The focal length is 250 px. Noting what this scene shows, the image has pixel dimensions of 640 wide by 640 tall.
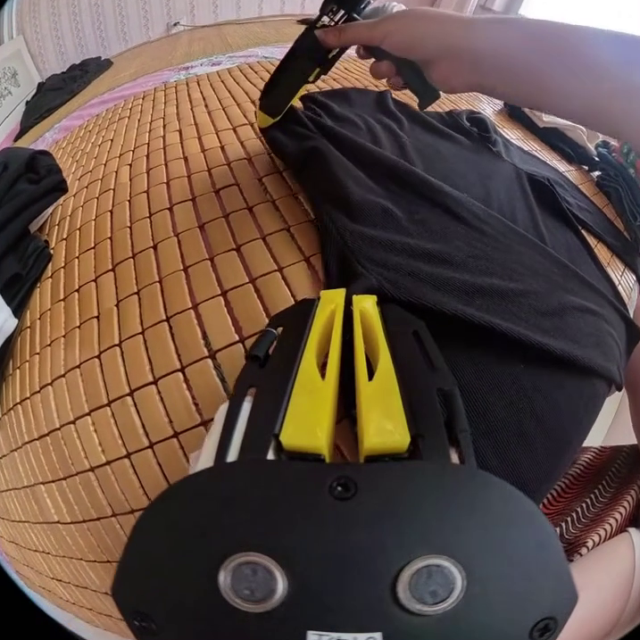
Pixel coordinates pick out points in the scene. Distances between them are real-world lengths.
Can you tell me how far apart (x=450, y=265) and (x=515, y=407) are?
5.68 inches

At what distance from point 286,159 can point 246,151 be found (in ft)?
0.220

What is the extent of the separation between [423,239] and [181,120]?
398 millimetres

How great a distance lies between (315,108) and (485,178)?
26.2 cm

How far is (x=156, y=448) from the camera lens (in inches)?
6.02

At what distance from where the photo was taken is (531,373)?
0.180 meters

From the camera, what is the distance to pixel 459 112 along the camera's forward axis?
301mm

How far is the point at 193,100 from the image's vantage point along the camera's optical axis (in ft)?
1.010

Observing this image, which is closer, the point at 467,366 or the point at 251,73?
the point at 467,366

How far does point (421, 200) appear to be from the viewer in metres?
0.234

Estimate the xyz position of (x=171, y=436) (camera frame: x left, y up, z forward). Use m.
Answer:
(0.107, -0.084, 0.157)

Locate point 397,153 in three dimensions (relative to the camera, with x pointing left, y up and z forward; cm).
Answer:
(-9.5, 21.1, 26.6)

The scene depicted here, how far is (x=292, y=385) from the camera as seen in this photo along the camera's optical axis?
8.1cm

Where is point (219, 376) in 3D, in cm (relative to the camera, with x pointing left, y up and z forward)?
(7.2, -4.1, 17.4)

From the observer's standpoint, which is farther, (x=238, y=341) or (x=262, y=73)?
(x=262, y=73)

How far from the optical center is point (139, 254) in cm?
20.3

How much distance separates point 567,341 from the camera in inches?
7.58

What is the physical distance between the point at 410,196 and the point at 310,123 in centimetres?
15.2

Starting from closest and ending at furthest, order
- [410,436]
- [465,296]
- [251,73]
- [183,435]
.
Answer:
[410,436] → [183,435] → [465,296] → [251,73]

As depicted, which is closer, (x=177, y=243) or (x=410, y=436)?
(x=410, y=436)

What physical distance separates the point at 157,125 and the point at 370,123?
33.9cm

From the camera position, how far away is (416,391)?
74 millimetres

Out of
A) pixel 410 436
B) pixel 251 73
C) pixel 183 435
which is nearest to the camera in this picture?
pixel 410 436
